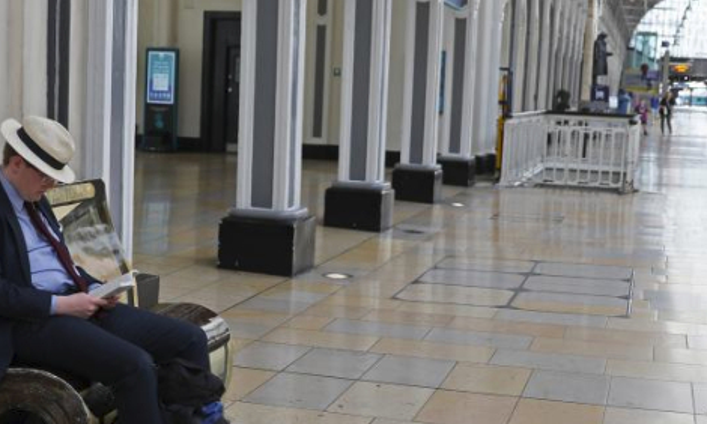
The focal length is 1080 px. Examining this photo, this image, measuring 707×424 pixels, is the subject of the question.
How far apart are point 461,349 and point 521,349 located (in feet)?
1.17

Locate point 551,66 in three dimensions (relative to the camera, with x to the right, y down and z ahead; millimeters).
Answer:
(5404, -3971, 29107)

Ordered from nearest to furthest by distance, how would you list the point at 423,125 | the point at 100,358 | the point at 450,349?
1. the point at 100,358
2. the point at 450,349
3. the point at 423,125

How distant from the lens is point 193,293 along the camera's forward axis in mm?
7345

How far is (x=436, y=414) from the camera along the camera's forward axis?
4.78 metres

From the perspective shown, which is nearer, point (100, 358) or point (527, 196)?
point (100, 358)

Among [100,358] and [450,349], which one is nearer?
[100,358]

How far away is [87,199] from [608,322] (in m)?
3.73

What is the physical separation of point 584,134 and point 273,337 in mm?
11278

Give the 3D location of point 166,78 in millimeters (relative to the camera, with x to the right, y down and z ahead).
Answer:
(-3354, -2395, 19666)

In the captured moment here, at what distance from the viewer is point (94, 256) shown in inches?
171

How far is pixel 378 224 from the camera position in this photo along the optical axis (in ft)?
35.0

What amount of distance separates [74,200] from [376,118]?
255 inches

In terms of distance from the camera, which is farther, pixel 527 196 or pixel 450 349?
pixel 527 196

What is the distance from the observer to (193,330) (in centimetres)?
369

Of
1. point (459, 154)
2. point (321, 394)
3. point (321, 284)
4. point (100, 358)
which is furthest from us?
point (459, 154)

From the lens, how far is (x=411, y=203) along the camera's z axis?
1339 centimetres

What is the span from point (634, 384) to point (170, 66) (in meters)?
15.3

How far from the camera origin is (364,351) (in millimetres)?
5900

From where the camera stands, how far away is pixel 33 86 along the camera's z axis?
4913 millimetres

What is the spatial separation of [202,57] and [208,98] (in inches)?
30.3

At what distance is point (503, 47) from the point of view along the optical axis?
20463 millimetres

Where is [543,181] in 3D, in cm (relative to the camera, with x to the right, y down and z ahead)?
(295, -48, 1653)
